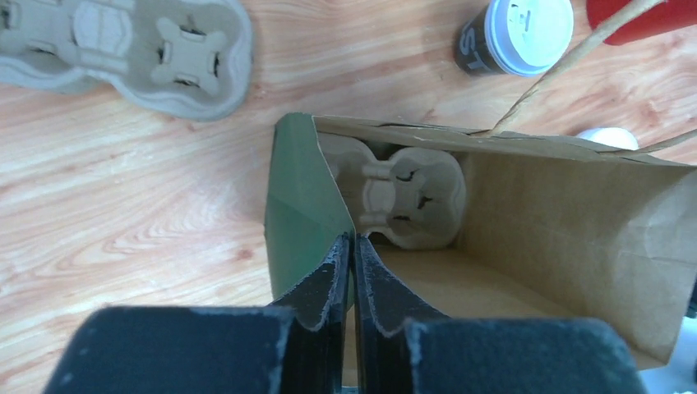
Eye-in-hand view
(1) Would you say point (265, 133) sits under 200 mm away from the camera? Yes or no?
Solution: no
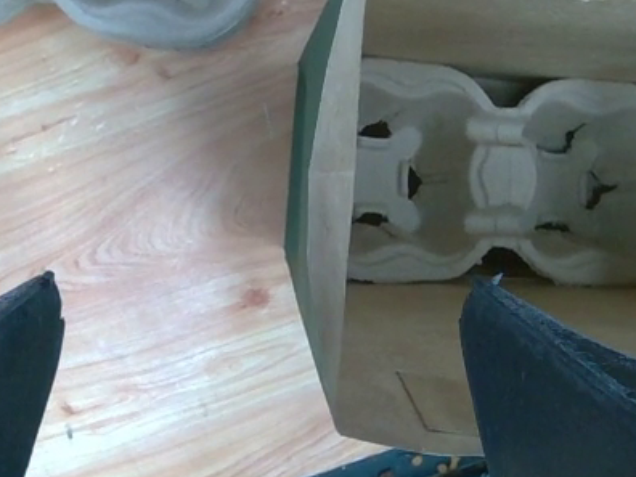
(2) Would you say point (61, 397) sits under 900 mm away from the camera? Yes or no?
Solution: yes
